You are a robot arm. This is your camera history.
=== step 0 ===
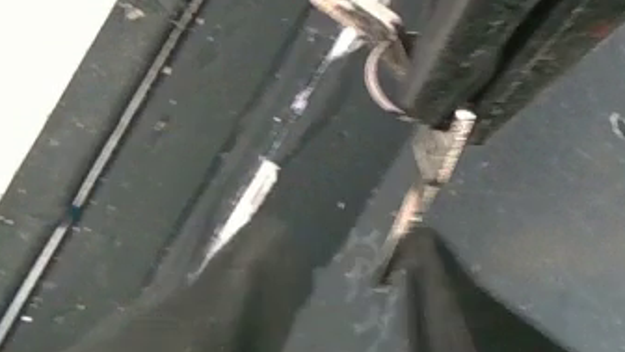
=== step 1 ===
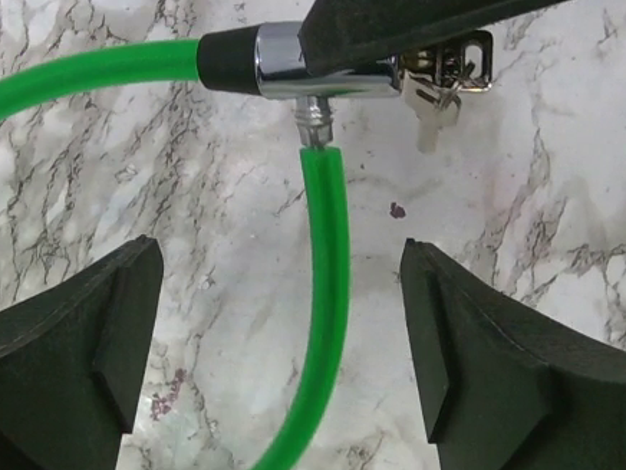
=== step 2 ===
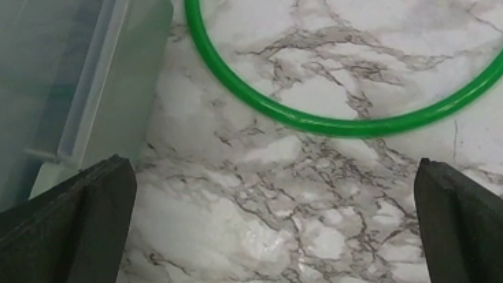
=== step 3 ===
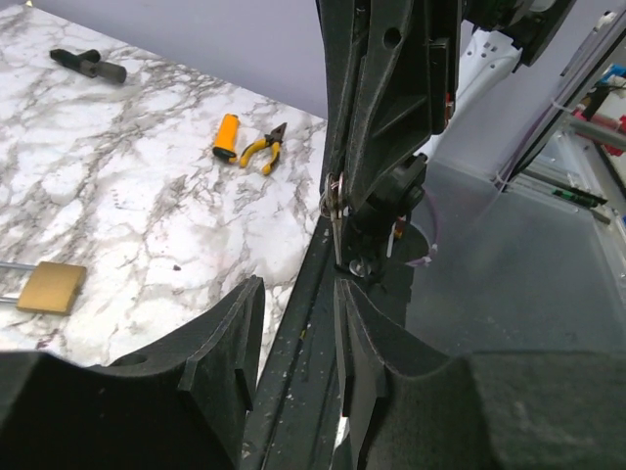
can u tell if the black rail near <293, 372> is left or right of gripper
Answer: Left
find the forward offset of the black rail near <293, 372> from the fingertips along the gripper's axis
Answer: 7.7 cm
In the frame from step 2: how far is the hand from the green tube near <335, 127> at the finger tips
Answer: 23.1 cm
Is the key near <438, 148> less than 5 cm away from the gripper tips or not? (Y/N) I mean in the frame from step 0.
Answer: Y
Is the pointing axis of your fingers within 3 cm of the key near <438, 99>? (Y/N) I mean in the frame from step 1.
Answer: N
